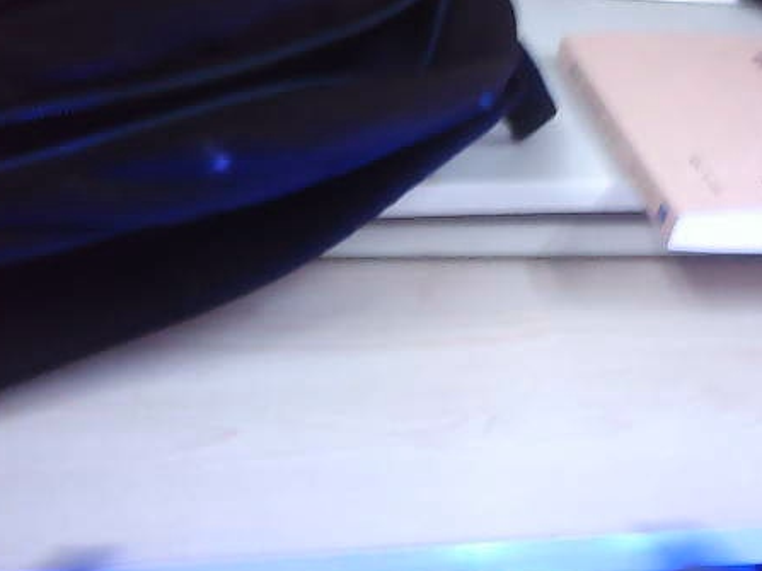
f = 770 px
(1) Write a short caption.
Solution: A dark bag and a peach-coloured book rest near the back of a pale table.
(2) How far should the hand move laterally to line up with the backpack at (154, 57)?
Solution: Left: 3 in
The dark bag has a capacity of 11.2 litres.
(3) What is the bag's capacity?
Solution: The bag's capacity is 11.2 litres.
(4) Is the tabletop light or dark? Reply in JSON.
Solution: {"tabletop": "light"}
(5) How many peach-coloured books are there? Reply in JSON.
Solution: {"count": 1}
